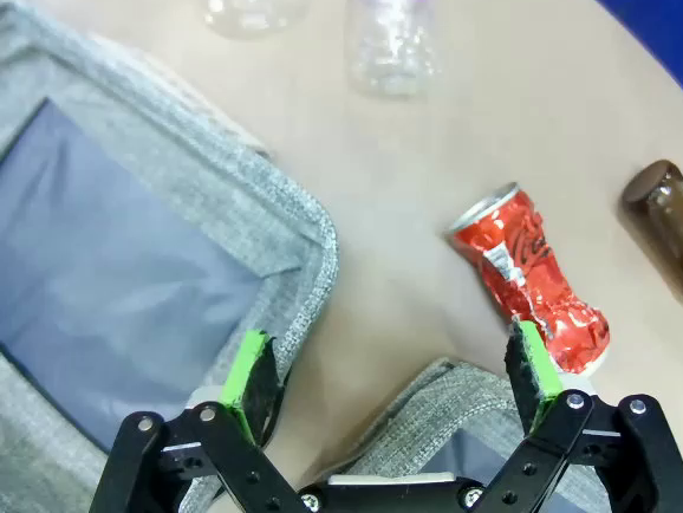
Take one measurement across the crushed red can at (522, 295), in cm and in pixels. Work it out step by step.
True size ~ 4.5 cm
Edges: (500, 311), (561, 268)
Size in pixels = sqrt((561 - 500)**2 + (311 - 268)**2) = 75 px
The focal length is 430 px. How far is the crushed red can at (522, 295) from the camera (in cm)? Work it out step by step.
Depth = focal length * true size / size in pixels = 430 * 4.5 / 75 = 25.8 cm
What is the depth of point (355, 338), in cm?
25.7
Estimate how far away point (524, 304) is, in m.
0.236
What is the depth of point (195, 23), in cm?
26.1
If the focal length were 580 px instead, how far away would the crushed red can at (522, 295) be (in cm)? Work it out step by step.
Depth = focal length * true size / size in pixels = 580 * 4.5 / 75 = 34.8 cm
